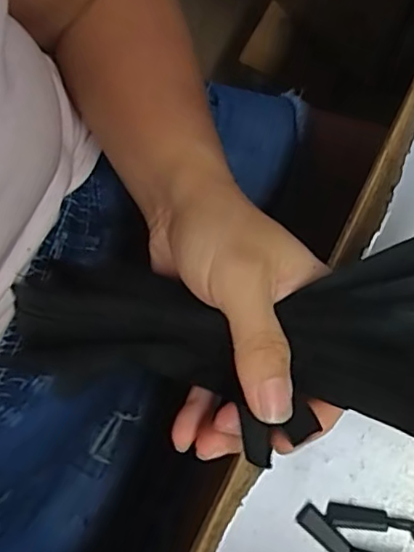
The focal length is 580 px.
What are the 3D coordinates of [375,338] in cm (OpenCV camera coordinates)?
(6.0, 2.2, 20.1)

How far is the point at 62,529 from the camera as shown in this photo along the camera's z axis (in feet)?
1.38

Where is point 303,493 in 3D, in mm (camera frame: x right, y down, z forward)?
(42, 93, 256)

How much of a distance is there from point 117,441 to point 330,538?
219 millimetres

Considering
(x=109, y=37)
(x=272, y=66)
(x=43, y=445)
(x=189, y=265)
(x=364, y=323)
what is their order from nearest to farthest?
(x=364, y=323) < (x=189, y=265) < (x=109, y=37) < (x=43, y=445) < (x=272, y=66)

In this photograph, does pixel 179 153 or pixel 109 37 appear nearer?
pixel 179 153

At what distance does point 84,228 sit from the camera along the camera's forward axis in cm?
35.3

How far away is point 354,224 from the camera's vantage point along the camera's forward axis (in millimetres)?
277

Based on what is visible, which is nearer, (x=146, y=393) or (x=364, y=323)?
(x=364, y=323)

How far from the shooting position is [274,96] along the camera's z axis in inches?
19.62

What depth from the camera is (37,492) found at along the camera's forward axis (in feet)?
1.40

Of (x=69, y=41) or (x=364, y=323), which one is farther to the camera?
(x=69, y=41)

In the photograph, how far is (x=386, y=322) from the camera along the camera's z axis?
20.1 cm

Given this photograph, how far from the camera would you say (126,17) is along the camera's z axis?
0.29 metres

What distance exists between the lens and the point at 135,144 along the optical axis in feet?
0.91

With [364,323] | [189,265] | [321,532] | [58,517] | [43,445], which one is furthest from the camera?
[58,517]

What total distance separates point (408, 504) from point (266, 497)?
0.06m

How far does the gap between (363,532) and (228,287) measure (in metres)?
0.12

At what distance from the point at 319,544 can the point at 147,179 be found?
0.18 m

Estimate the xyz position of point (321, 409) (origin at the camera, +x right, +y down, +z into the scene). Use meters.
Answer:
(0.043, 0.049, 0.215)

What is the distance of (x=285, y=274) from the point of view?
22.6cm

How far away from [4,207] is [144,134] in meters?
0.07

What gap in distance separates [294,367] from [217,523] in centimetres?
8.6
